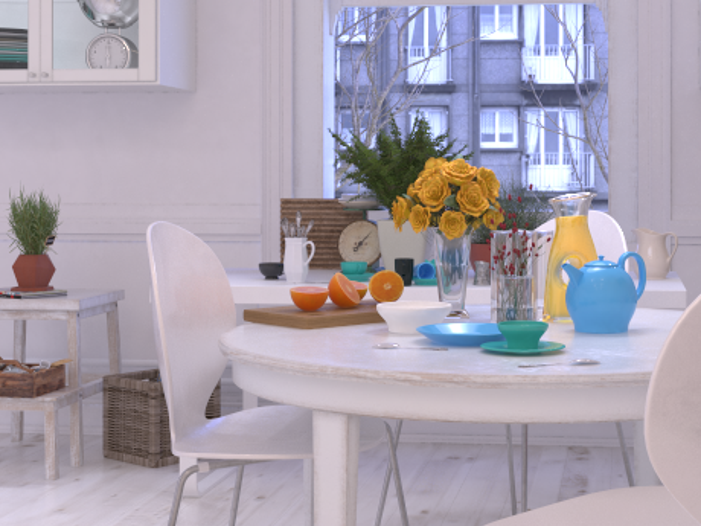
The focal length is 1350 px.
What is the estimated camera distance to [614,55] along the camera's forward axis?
4651 millimetres

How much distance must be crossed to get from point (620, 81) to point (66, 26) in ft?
6.25

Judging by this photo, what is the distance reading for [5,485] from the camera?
13.9 ft

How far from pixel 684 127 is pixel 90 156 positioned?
84.5 inches

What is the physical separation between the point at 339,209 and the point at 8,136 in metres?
1.36

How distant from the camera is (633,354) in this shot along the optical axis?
2269mm

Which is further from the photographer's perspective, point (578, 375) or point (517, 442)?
point (517, 442)

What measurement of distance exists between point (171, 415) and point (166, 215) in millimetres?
2485

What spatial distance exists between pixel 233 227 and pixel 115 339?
563mm

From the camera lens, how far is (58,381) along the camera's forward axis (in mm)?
4413

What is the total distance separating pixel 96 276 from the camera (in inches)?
198

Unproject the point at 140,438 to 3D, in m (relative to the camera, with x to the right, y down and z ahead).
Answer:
(-0.67, 0.56, 4.49)

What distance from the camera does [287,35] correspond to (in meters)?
4.84

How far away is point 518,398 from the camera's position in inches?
81.8

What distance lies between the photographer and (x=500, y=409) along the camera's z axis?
208 cm

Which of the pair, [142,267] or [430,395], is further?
[142,267]

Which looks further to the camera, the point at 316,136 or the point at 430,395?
the point at 316,136

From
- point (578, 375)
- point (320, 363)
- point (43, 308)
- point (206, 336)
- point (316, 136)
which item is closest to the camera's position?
point (578, 375)

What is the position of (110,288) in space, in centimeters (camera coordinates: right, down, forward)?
(-87, 9, 503)

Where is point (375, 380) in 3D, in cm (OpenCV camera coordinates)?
(4, 18, 213)

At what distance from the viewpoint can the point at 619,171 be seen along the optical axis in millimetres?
4672

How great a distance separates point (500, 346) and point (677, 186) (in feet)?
8.10

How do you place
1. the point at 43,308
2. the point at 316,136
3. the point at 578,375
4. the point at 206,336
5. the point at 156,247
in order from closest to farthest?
1. the point at 578,375
2. the point at 156,247
3. the point at 206,336
4. the point at 43,308
5. the point at 316,136
